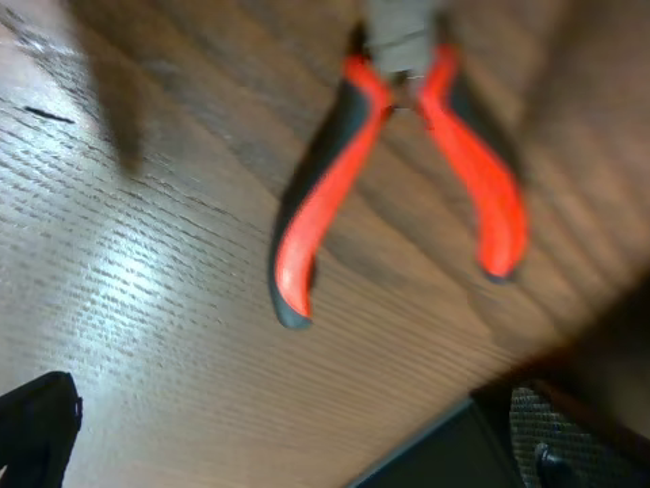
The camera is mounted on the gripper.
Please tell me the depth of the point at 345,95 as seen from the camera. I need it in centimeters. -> 10.6 cm
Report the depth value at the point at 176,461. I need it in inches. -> 7.5 in
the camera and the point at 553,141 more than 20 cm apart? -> Nope
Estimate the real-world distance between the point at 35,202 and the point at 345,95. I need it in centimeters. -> 8.3 cm
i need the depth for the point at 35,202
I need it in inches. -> 4.3 in
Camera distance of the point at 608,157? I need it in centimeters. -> 14.0 cm
